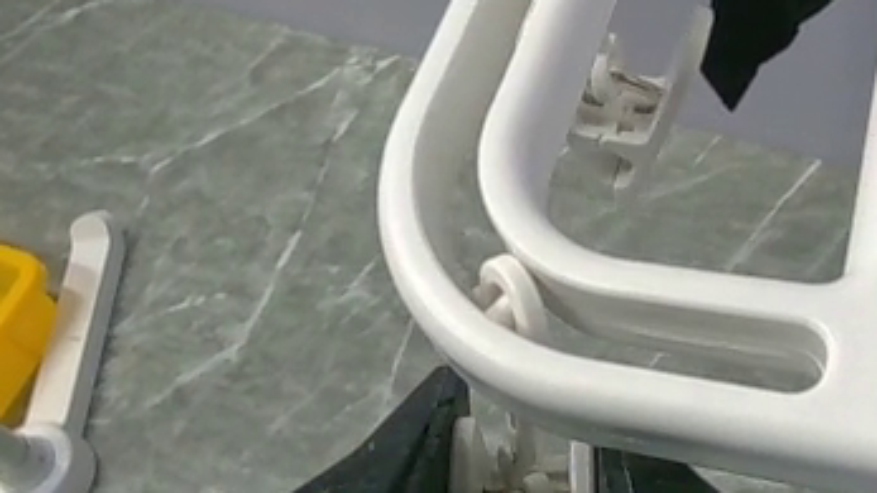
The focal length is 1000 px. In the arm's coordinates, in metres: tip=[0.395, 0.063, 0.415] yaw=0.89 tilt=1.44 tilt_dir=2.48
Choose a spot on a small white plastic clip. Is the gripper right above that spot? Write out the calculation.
Small white plastic clip: pixel (628, 112)
Spot straight below the gripper: (529, 393)
Offset right in the image ~ 0.017 m
Offset up in the image ~ 0.047 m
Image right, in the arm's axes = (cos(yaw), sin(yaw)) = (cos(0.89), sin(0.89)) = (0.629, 0.777)
Image up, in the arm's axes = (-sin(yaw), cos(yaw)) = (-0.777, 0.629)
Move = offset right * image right + offset up * image up = 0.017 * (0.629, 0.777) + 0.047 * (-0.777, 0.629) = (-0.026, 0.043) m
New position = tip + move = (0.395, 0.063) + (-0.026, 0.043) = (0.369, 0.106) m
Distance to move = sqrt((-0.026)**2 + 0.043**2) = 0.050 m
Lined up (within 0.02 m)? 0.050 >= 0.02, so no
